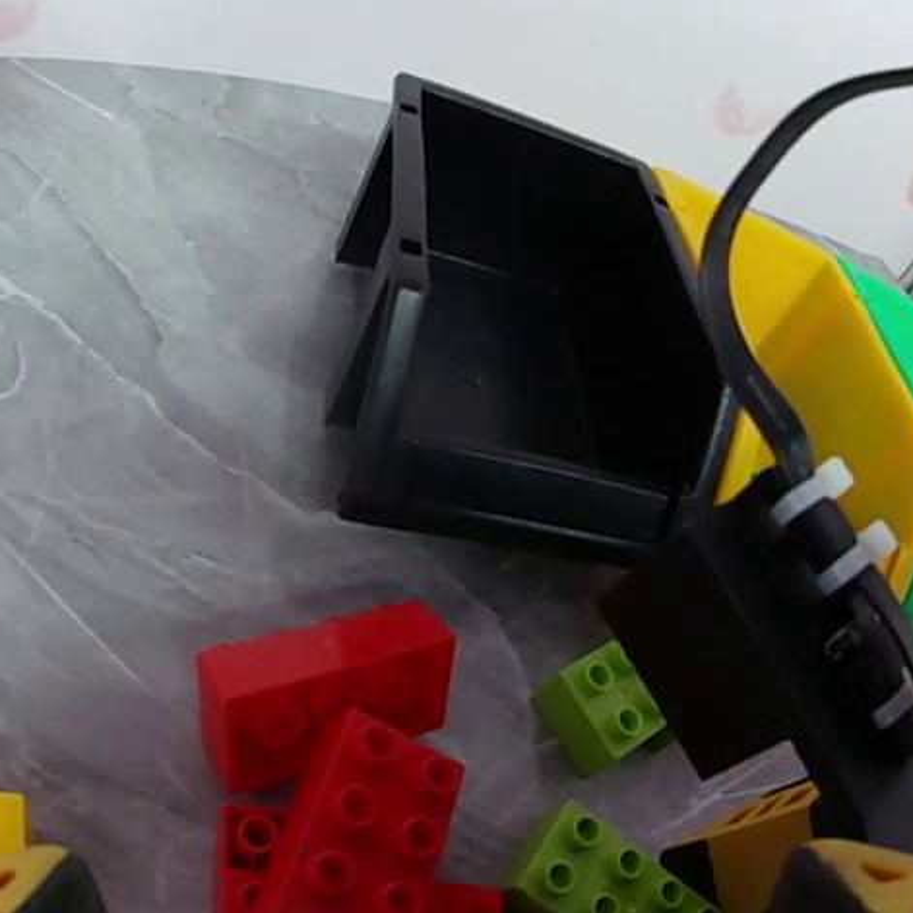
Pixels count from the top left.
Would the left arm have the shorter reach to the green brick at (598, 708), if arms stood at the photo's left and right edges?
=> no
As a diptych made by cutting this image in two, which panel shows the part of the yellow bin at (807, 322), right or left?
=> right
